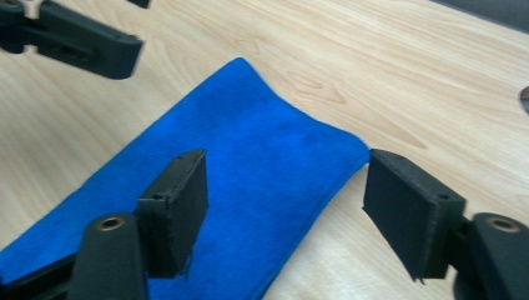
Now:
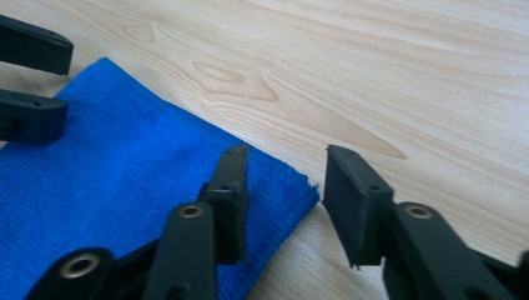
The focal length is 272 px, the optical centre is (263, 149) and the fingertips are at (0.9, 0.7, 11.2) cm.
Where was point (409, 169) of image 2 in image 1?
[428, 155]
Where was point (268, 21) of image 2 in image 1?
[340, 52]
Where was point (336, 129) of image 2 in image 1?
[382, 125]
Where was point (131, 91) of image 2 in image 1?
[256, 81]
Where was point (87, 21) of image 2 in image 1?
[210, 33]
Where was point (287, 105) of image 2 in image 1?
[351, 107]
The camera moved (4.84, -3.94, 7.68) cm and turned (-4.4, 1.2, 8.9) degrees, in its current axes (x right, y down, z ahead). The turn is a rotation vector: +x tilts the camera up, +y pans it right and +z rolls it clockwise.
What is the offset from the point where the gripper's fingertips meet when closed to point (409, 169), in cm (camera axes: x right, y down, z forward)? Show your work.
Match in image 1: (428, 155)
Lens distortion: small
Corrected for the turn = (428, 155) rotated by (4.4, -1.2, -8.9) degrees = (418, 109)
Parallax in y = 109 − 169 = -60 px
Pixels from centre = 109 − 149 = -40 px
Depth = (focal length × move down − pixels from centre × move ahead) / parallax = (272 × (-3.94) − (-40) × 7.68) / (-60) = (-1071.68 − (-307.2)) / (-60) = -764.48 / (-60) = 12.7 cm
Right of the camera = (x − centre x) × depth / focal length = (409 − 263) × 12.7 / 272 = 6.8 cm
Down from the camera = (y − centre y) × depth / focal length = (169 − 149) × 12.7 / 272 = 0.9 cm
Offset = (right, down, depth) − fingertips = (6.8, 0.9, 12.7) − (0.9, 0.7, 11.2) = (5.9, 0.2, 1.5) cm
Is that point where the fingertips would close? no
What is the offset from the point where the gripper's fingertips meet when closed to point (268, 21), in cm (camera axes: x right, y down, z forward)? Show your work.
Match in image 1: (340, 52)
Lens distortion: small
Corrected for the turn = (340, 52) rotated by (4.4, -1.2, -8.9) degrees = (318, 18)
Parallax in x = 318 − 268 = 50 px
Pixels from centre = 318 − 263 = 55 px
Depth = (focal length × move right − pixels from centre × move ahead) / parallax = (272 × 4.84 − 55 × 7.68) / 50 = (1316.48 − 422.4) / 50 = 894.08 / 50 = 17.9 cm
Right of the camera = (x − centre x) × depth / focal length = (268 − 263) × 17.9 / 272 = 0.3 cm
Down from the camera = (y − centre y) × depth / focal length = (21 − 149) × 17.9 / 272 = -8.4 cm
Offset = (right, down, depth) − fingertips = (0.3, -8.4, 17.9) − (0.9, 0.7, 11.2) = (-0.6, -9.1, 6.7) cm
Is that point where the fingertips would close? no
